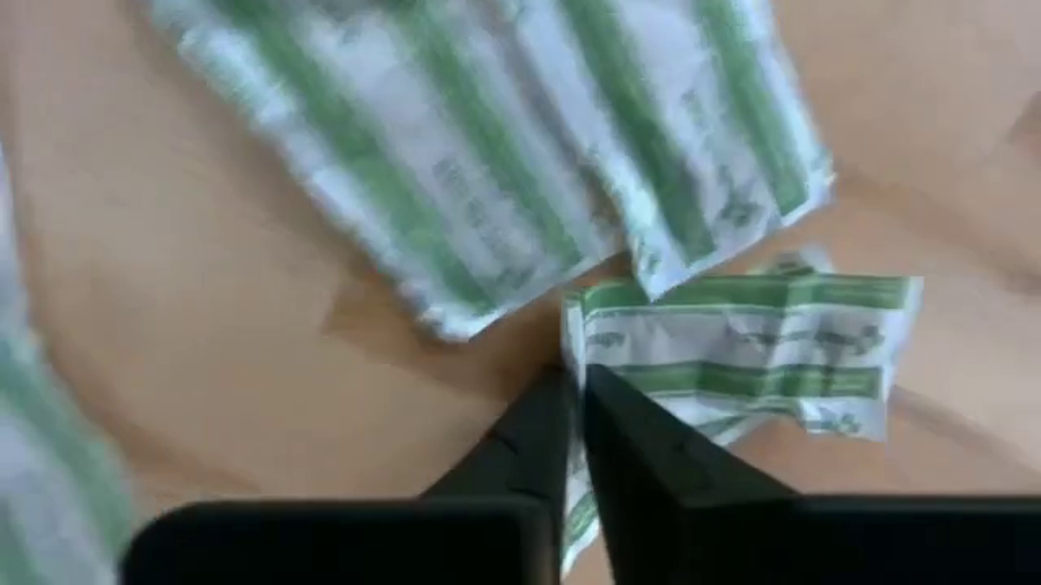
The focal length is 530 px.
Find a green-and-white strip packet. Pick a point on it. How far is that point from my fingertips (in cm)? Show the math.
Where the fingertips would meet: at (578, 384), depth ~ 10.9 cm
Green-and-white strip packet: at (768, 343), depth ~ 10.9 cm
Ahead = object depth - fingertip depth = 10.9 - 10.9 = 0.0 cm
Right of the fingertips ~ 4.0 cm
Down from the fingertips ~ -0.8 cm
Straight-line distance = sqrt(ahead**2 + right**2 + down**2) = sqrt(0.0**2 + 4.0**2 + (-0.8)**2) = 4.1 cm
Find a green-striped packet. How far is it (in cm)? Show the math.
Pixel: (370, 83)
Edges: (309, 191), (485, 31)
Size in pixels = sqrt((485 - 309)**2 + (191 - 31)**2) = 238 px
Physical size ~ 4.1 cm
Depth = focal length * physical size / size in pixels = 530 * 4.1 / 238 = 9.1 cm
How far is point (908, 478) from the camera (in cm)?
13.7
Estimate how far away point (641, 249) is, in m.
0.101
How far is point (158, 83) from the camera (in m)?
0.086
